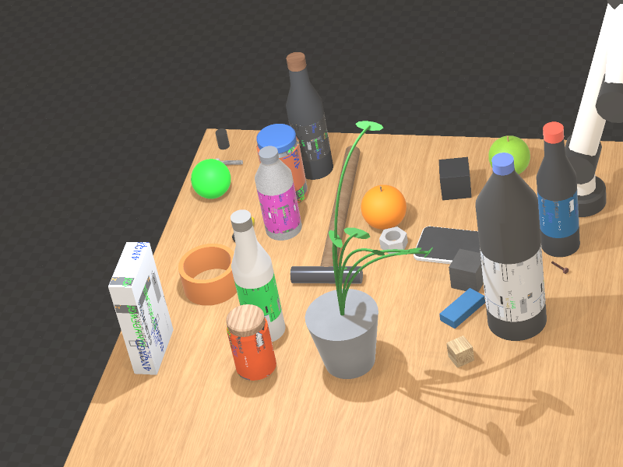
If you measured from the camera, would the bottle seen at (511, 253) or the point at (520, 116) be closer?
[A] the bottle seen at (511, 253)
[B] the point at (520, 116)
A
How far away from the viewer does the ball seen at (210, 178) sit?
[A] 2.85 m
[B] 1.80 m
A
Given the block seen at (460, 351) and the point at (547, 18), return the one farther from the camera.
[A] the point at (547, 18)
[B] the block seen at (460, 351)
A
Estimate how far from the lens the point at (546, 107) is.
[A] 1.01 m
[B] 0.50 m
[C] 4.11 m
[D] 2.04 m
C
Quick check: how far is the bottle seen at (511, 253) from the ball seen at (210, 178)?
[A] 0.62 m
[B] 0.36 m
A
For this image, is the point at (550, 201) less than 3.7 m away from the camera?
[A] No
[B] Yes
B
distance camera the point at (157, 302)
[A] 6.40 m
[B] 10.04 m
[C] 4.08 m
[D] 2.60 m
D
